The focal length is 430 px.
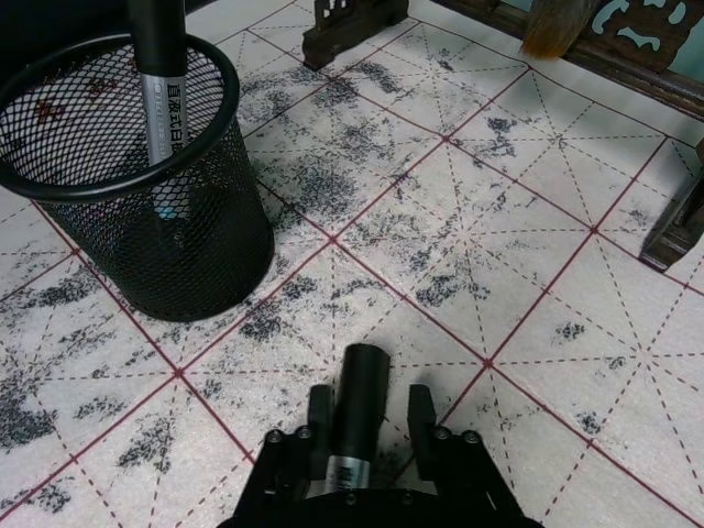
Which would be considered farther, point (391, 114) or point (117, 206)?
point (391, 114)

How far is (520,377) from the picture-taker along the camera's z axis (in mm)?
192

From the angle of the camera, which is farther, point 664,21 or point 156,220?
point 664,21

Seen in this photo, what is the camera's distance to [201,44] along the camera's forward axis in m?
0.17

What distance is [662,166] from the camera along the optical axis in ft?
0.84

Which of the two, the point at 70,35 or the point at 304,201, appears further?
the point at 70,35

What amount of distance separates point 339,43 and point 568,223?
20.2 cm

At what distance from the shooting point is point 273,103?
29.4cm

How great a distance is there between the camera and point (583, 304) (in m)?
0.21

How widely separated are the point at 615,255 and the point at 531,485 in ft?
0.41

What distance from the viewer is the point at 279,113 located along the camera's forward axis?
289 millimetres

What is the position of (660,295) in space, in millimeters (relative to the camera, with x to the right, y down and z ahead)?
(153, 15, 211)

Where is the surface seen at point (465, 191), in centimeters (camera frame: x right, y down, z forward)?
(6.7, -4.1, 24.8)

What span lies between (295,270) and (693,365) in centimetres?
18.9

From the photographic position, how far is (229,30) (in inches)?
13.50

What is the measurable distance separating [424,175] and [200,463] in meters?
0.19

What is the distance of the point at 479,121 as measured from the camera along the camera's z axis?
0.28 meters

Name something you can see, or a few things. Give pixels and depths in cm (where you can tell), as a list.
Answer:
- smooth cylindrical marker [360,380]: 17.4 cm
- round wire-mesh pen holder [177,246]
